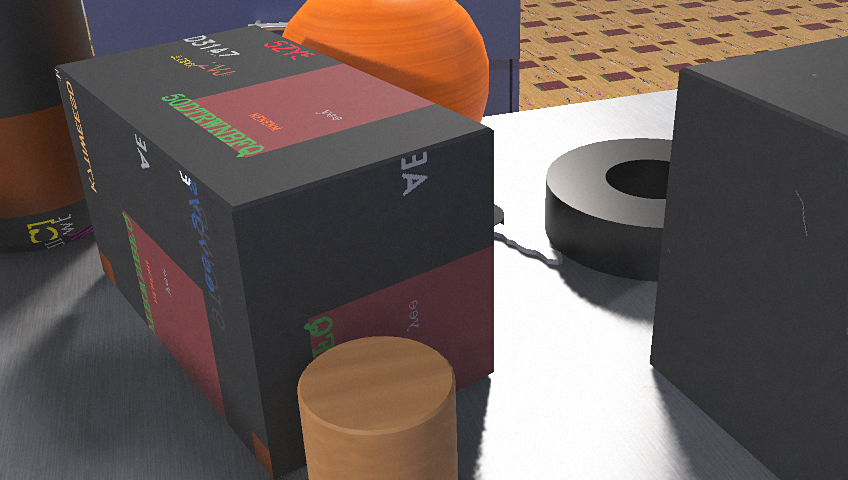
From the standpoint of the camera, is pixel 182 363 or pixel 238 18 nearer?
pixel 182 363

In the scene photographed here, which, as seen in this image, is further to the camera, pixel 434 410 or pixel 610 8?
pixel 610 8

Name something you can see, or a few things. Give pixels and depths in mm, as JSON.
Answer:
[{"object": "box", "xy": [282, 216], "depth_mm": 181}]

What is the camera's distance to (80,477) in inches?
8.33

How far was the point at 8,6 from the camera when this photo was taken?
0.892 ft

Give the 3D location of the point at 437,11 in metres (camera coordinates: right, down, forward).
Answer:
(0.005, -0.081, 0.315)

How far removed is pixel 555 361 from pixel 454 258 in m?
0.050

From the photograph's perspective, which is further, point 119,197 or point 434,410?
point 119,197

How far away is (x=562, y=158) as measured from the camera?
319 mm

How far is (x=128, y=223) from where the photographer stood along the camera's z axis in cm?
24.7

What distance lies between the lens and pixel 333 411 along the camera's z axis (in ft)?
0.583

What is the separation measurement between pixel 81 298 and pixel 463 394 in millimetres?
131

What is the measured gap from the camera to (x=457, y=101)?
31.7 cm

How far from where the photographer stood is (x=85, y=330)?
0.876 ft

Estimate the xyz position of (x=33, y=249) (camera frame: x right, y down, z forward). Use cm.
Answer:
(-13.6, 0.3, 31.0)

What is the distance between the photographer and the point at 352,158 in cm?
19.3

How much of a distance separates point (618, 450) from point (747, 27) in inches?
155.02

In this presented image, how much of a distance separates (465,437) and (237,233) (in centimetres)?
8.1
